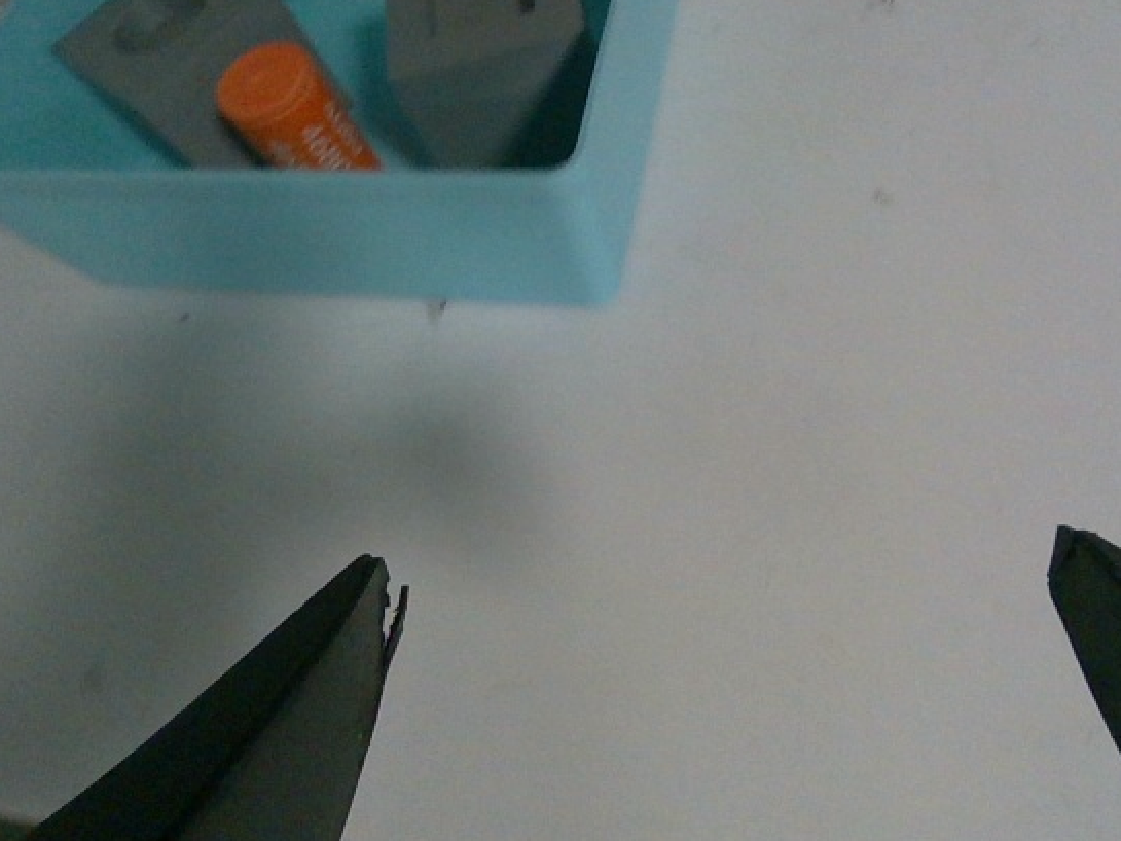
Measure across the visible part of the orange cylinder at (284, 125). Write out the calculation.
True span ≈ 4.6 cm
Endpoints: (249, 147), (335, 95)
Span in pixels = sqrt((335 - 249)^2 + (147 - 95)^2) = 100 px
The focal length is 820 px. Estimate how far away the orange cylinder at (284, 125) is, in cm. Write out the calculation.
Depth = focal length * true span / span in pixels = 820 * 4.6 / 100 = 37.7 cm
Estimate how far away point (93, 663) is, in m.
0.344
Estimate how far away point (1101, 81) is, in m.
0.390
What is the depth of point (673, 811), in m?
0.285
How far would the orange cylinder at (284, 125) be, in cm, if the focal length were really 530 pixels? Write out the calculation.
Depth = focal length * true span / span in pixels = 530 * 4.6 / 100 = 24.4 cm
